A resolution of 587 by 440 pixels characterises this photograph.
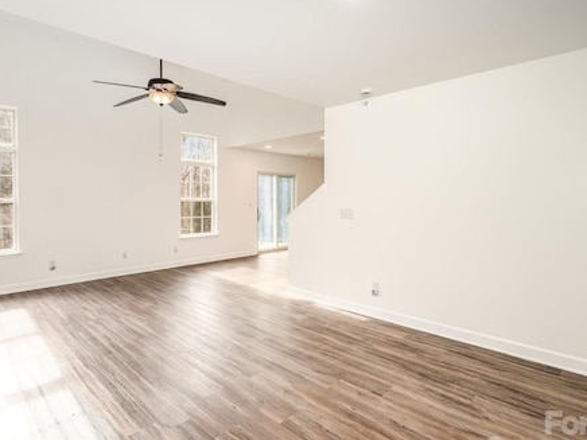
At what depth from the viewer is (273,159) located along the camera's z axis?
863 cm

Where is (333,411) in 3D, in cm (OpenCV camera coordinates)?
(24, 125, 234)

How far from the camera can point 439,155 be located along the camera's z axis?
11.9 feet

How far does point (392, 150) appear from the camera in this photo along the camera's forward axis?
392cm

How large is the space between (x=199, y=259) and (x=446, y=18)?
6063mm

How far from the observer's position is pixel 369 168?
13.5 feet

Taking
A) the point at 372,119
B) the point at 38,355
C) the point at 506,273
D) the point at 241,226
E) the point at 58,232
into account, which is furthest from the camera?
the point at 241,226

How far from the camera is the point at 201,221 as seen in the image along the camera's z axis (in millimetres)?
7202

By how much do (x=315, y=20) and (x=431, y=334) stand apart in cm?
319

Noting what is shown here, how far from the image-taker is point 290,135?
19.8 ft

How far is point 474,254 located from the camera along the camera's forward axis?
350 centimetres

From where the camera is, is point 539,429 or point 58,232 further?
point 58,232

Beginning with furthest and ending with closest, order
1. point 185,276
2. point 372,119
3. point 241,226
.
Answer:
point 241,226 → point 185,276 → point 372,119

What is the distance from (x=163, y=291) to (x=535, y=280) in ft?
14.4

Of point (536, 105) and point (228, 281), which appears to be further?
point (228, 281)

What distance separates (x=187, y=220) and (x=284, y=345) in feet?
14.3

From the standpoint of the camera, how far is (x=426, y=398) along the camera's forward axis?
8.40ft

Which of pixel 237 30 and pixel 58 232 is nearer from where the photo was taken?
pixel 237 30

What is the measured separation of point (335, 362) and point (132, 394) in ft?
5.36

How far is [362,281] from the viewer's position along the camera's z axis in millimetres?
4289

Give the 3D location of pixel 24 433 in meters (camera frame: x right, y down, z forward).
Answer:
(-1.61, 1.27, 1.89)

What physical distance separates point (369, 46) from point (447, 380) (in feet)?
8.69

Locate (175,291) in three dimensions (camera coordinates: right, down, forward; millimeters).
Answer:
(-1800, 1061, 4952)
